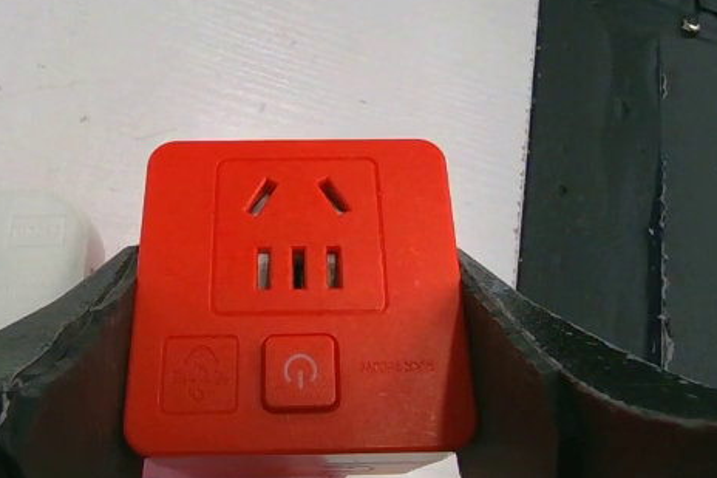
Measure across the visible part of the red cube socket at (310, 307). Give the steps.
Real size: about 5.6 cm
Endpoints: (135, 307), (461, 307)
Apparent size = 461 - 135 = 326 px
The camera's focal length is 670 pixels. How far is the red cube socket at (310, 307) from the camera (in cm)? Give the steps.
Depth = focal length * real size / apparent size = 670 * 5.6 / 326 = 11.5 cm
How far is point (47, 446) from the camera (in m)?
0.080
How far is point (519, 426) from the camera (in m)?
0.087
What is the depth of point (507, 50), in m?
0.299
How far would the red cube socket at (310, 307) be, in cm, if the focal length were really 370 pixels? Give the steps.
Depth = focal length * real size / apparent size = 370 * 5.6 / 326 = 6.4 cm
